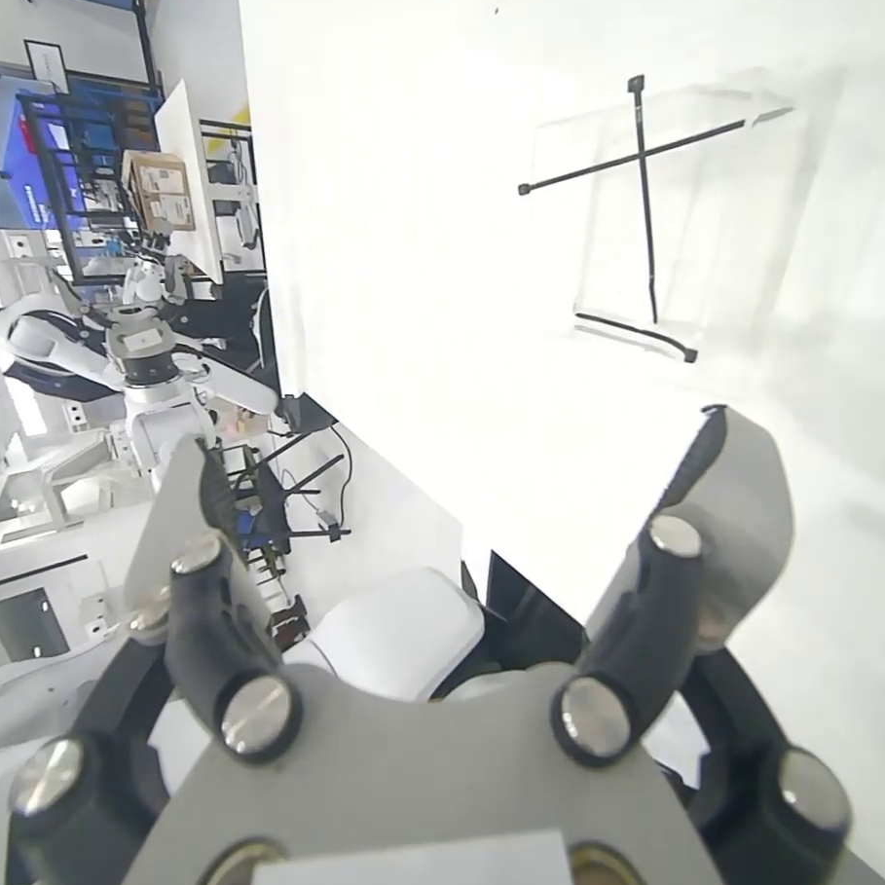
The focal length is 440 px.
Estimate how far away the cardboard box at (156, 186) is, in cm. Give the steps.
True size ≈ 26.9 cm
Opposite edges: (151, 152), (164, 233)
Size in the image = √((164 − 151)² + (233 − 152)²) = 82 px
Depth = focal length × true size / size in the image = 440 × 26.9 / 82 = 144.3 cm
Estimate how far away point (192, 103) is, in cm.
128.2
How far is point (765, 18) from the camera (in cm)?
16.0
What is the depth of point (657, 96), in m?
0.194
